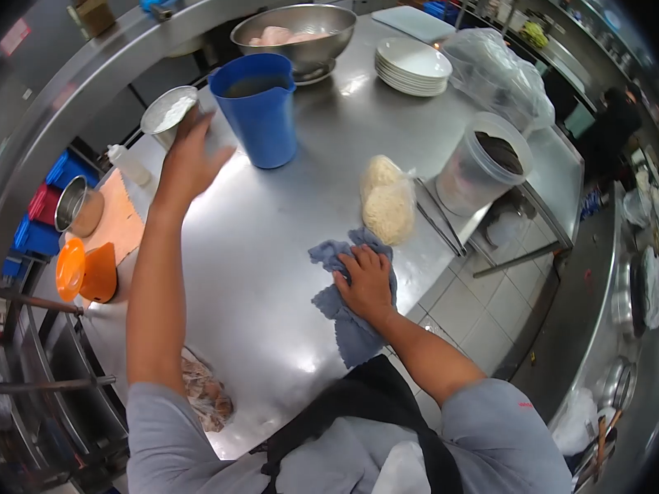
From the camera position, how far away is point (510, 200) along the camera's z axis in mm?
1110

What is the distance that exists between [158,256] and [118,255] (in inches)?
20.19

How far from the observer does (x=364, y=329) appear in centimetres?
49.2

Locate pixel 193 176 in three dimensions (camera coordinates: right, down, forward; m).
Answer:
(-0.169, -0.090, 0.276)

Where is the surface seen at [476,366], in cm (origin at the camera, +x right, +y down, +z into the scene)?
(22.6, 18.0, 30.7)

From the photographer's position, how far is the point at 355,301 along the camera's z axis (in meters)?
0.488

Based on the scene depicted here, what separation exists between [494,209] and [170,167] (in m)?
1.477

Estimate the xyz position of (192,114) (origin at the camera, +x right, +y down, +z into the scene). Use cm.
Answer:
(-19.2, -19.1, 28.6)

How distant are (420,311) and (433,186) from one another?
0.973m

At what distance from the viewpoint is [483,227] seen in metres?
1.269

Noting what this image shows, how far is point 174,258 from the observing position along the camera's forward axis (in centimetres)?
28.3

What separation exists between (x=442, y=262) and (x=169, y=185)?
0.562 metres

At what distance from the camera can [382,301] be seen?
0.491m

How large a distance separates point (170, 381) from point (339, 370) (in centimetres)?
34.1

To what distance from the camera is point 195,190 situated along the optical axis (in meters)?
0.288

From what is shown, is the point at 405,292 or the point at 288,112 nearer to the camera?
the point at 288,112

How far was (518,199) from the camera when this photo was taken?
3.612ft

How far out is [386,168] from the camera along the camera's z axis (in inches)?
20.62

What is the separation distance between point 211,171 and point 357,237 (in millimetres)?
351
